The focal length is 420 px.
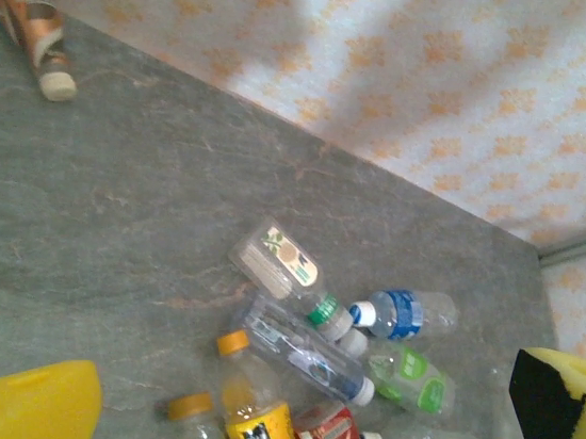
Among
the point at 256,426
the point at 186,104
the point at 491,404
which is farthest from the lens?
the point at 491,404

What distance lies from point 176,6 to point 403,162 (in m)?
0.414

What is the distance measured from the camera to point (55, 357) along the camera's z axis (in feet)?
1.218

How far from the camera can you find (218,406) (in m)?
0.426

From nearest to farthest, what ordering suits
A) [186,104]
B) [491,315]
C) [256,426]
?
1. [256,426]
2. [186,104]
3. [491,315]

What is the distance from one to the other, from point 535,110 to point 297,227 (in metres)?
0.370

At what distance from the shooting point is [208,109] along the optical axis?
0.566 m

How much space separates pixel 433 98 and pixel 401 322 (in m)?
0.308

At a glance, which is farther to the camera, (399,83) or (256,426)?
(399,83)

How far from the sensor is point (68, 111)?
1.521 feet

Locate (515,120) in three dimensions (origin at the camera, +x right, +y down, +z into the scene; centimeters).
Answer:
(32.2, -14.3, 59.7)

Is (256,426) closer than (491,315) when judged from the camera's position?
Yes

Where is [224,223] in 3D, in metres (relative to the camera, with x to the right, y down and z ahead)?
(-0.083, 0.004, 0.512)

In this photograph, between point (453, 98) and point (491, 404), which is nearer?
point (453, 98)

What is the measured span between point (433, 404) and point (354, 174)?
347 millimetres

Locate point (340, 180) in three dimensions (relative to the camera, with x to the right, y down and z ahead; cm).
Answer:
(7.3, -6.0, 64.8)

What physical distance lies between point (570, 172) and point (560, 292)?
31.4 cm

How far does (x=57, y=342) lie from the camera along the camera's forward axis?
37.6 cm

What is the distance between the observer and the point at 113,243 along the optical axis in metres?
0.435

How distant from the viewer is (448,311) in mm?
571

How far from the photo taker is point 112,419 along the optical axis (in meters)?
0.376

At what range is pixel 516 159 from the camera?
2.185ft

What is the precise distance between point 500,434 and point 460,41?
0.548m
